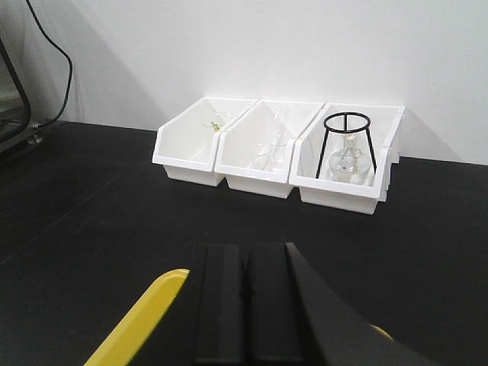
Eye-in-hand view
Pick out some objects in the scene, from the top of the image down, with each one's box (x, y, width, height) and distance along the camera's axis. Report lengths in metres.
white plastic bin: [152, 97, 105, 89], 0.875 m
white plastic bin: [215, 100, 109, 98], 0.842 m
white plastic bin: [290, 103, 115, 111], 0.734 m

